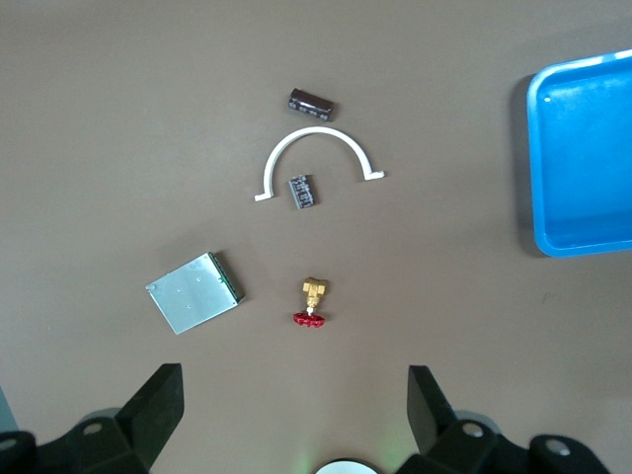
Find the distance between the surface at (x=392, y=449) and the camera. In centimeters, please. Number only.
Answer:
69.1
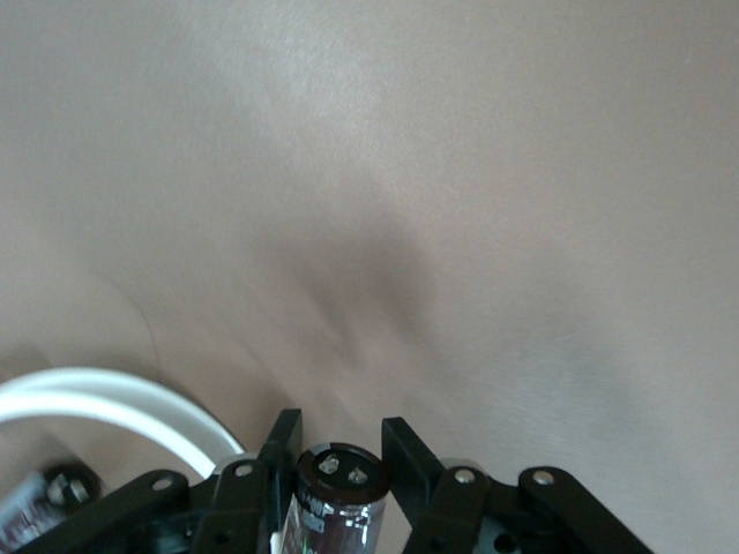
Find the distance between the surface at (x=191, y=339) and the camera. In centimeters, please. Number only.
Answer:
19.3
